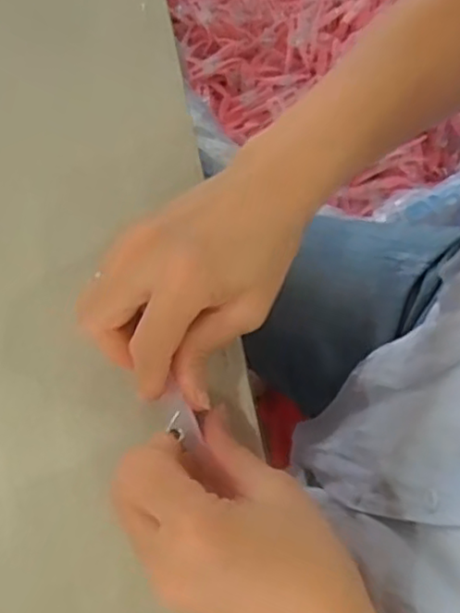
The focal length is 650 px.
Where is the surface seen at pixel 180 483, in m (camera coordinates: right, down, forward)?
(-0.019, 0.068, 0.248)

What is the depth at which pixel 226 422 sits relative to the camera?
0.30 m

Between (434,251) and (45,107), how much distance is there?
0.970ft

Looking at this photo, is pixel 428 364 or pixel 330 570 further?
pixel 428 364

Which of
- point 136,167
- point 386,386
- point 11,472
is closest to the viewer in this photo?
point 11,472

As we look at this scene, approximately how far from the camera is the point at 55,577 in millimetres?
304

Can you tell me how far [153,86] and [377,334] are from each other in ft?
0.80

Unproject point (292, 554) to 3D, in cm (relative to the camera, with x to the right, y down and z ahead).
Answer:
(2.3, 9.3, 24.4)

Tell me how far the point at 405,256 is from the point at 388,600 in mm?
272

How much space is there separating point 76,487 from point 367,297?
0.28 m

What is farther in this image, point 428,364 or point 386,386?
point 386,386

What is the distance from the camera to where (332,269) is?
1.706 feet

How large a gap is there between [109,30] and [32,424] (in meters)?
0.23

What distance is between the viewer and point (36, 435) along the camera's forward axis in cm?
31.9

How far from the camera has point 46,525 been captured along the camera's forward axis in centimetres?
30.9

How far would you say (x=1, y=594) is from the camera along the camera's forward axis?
0.30 metres

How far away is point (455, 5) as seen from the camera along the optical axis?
308 mm

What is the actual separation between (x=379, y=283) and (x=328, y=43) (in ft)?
1.76

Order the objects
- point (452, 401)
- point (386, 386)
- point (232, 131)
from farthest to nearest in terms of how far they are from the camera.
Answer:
point (232, 131) > point (386, 386) > point (452, 401)

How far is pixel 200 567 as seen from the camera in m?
0.24

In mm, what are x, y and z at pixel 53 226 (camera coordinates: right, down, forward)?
(-96, -44, 349)

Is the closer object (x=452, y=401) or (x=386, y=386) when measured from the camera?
(x=452, y=401)

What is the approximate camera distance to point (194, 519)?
0.775 feet
